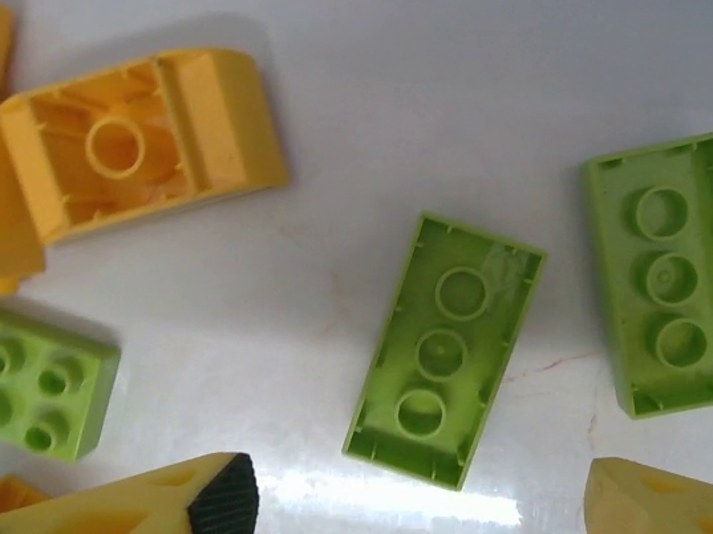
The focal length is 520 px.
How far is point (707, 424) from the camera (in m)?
0.139
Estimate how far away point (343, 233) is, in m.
0.136
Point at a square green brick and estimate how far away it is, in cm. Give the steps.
Pixel: (52, 375)
Endpoints: (25, 446), (56, 328)
Apparent span = √((56 − 25)² + (446 − 328)²) = 122 px
Actual span ≈ 3.1 cm
Distance from the camera = focal length × actual span ÷ apparent span = 520 × 3.1 ÷ 122 = 13.2 cm
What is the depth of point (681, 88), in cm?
12.8
